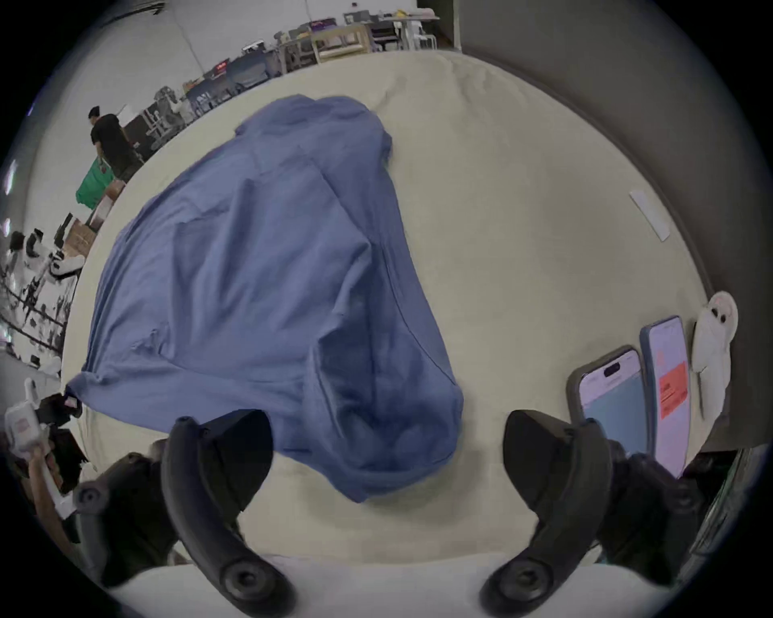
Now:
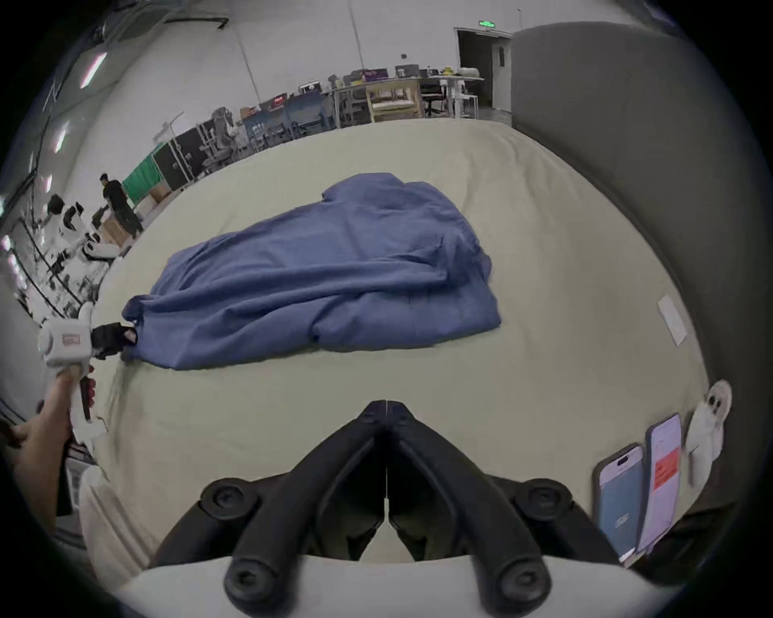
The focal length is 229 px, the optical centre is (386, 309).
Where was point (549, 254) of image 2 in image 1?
[475, 134]
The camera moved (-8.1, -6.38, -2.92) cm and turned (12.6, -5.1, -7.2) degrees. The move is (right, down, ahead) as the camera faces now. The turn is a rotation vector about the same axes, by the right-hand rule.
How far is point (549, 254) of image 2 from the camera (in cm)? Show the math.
Same point in image 1: (475, 134)
Lens distortion: too large to triangulate
Depth by eye ≈ 26.0 cm
